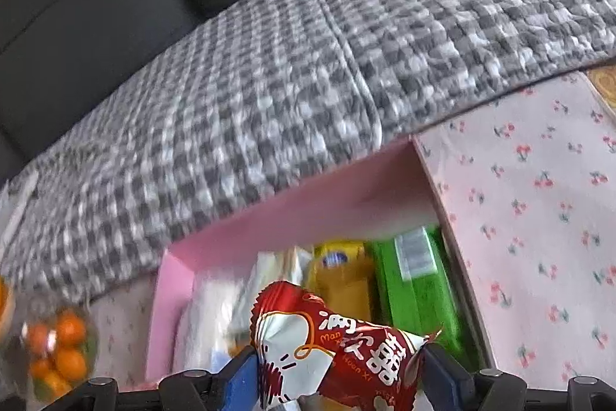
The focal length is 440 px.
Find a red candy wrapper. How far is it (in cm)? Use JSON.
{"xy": [312, 349], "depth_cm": 12.7}
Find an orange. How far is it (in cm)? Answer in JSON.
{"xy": [69, 360], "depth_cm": 39.3}
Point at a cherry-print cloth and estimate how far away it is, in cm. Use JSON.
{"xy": [593, 270], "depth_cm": 24.9}
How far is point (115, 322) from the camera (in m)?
0.434
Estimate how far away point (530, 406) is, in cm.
8.5
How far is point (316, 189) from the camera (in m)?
0.350
